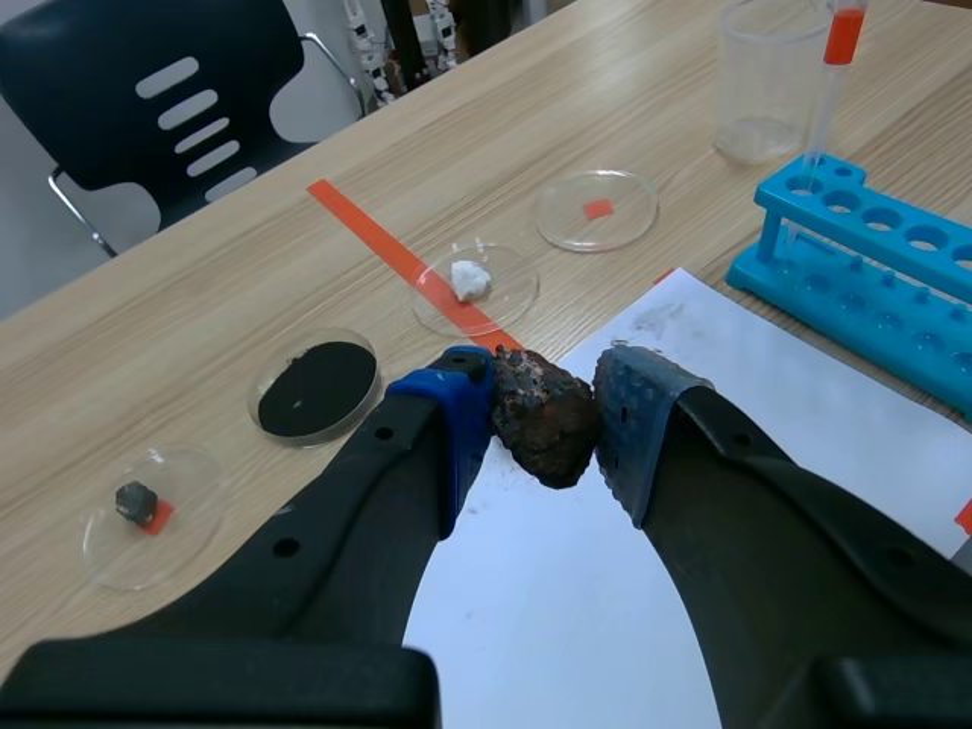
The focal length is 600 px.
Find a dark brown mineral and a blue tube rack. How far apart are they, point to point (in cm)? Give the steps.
Dark brown mineral: at (544, 410), depth: about 13.1 cm
Blue tube rack: at (886, 292), depth: about 33.7 cm
Difference in the image plane: about 22.0 cm
Depth difference = 33.7 - 13.1 = 20.6 cm
Distance = sqrt(difference in the image plane^2 + depth difference^2) = sqrt(22.0^2 + 20.6^2) = 30.1 cm
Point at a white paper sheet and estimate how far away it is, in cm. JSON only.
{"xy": [552, 621], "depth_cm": 27.8}
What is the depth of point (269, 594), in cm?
6.8
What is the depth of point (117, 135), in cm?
95.0
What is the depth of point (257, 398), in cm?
39.9
